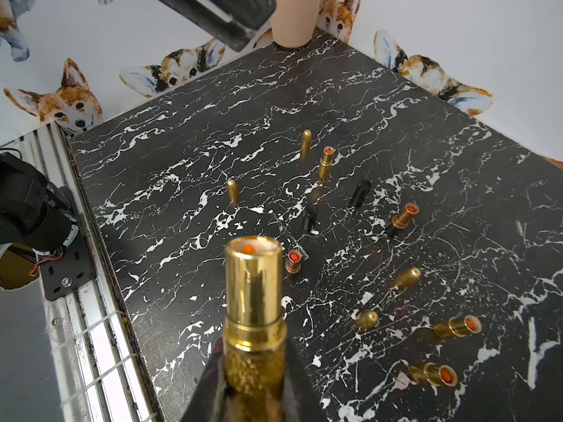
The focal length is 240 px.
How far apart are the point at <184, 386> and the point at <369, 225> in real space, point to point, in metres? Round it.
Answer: From the point at <184, 386> to the point at <369, 225> it is 0.33 metres.
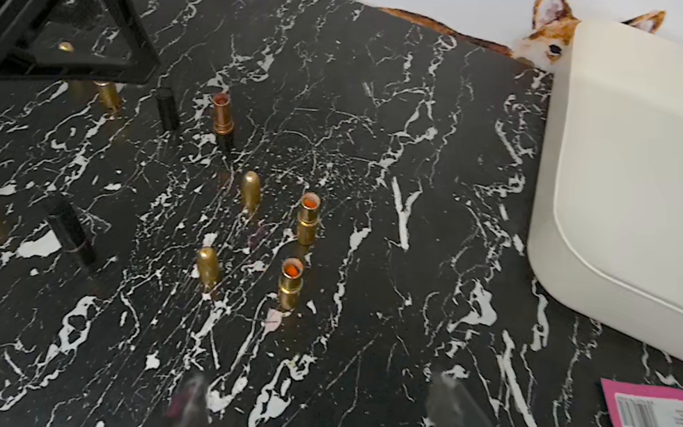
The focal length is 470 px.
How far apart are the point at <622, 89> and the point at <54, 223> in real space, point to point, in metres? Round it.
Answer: From the point at <622, 89> to the point at <54, 223> it is 0.66 metres.
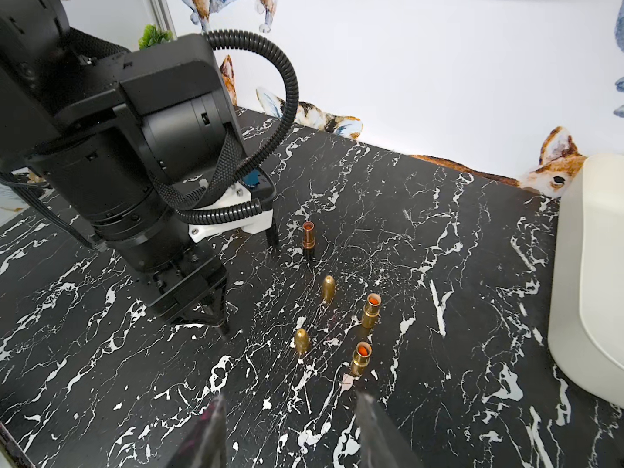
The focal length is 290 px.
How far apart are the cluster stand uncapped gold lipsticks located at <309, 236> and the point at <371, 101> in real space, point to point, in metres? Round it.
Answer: From the cluster stand uncapped gold lipsticks located at <309, 236> to the point at <371, 101> it is 0.34 metres.
